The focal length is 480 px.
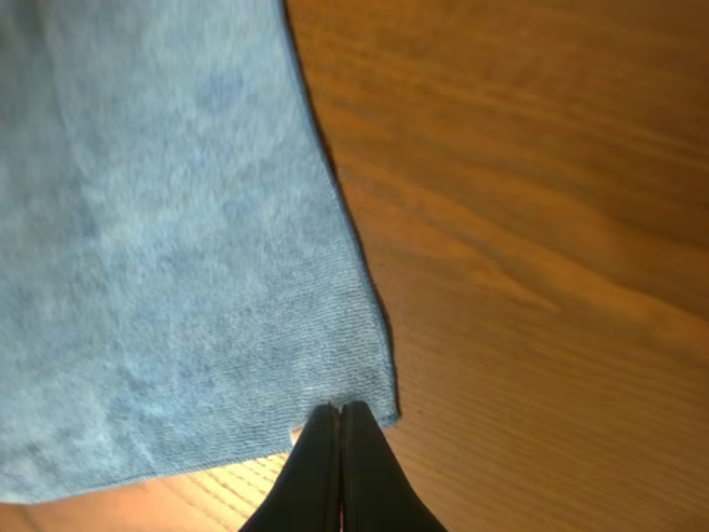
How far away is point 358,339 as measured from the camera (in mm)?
239

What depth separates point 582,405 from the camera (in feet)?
0.717

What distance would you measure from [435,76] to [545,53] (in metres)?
0.049

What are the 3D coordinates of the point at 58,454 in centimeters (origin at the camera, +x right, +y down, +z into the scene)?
(-18.0, 11.4, 28.2)

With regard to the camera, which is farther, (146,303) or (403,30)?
(146,303)

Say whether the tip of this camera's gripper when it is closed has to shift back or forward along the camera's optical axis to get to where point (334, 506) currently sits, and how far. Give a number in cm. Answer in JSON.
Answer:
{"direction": "back", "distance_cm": 2.3}

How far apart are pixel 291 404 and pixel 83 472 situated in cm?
14.2

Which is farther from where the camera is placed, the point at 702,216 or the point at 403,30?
the point at 403,30

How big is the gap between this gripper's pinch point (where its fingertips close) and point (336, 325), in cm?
14.7

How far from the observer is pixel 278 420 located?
250 millimetres

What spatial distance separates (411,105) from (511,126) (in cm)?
4.8

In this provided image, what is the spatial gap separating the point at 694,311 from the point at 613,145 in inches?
3.09

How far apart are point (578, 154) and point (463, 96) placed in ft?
0.190

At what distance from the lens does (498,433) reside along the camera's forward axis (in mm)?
227

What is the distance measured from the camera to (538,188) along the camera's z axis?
0.723ft

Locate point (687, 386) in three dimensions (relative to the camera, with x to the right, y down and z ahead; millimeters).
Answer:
(142, 51, 209)

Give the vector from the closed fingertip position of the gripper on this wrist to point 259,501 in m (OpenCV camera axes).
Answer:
(-0.047, 0.092, 0.160)

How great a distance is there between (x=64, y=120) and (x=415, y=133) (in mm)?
209

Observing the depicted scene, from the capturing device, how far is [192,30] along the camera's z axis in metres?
0.256

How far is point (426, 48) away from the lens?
0.230 m

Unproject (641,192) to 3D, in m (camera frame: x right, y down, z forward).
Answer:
(0.124, -0.032, 0.211)

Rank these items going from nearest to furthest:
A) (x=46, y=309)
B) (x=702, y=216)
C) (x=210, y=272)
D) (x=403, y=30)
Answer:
(x=702, y=216)
(x=403, y=30)
(x=210, y=272)
(x=46, y=309)

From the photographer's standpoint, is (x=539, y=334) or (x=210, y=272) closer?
(x=539, y=334)

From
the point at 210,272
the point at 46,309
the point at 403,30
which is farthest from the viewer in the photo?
the point at 46,309

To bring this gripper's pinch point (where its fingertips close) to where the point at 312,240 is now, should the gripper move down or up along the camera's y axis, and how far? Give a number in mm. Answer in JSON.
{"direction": "up", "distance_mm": 48}

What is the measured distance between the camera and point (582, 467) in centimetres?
21.9

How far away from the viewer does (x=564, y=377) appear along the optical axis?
0.220 metres
